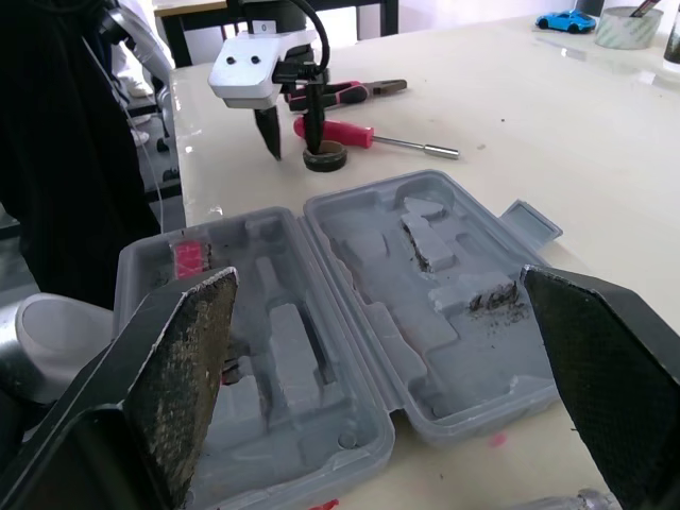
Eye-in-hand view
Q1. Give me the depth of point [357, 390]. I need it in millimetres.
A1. 204 millimetres

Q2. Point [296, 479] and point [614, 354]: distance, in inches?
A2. 5.7 inches

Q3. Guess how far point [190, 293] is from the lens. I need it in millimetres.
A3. 74 millimetres

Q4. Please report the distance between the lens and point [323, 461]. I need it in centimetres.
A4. 19.2 centimetres

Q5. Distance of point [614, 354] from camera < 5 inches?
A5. Yes

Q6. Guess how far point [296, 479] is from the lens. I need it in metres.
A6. 0.172 metres

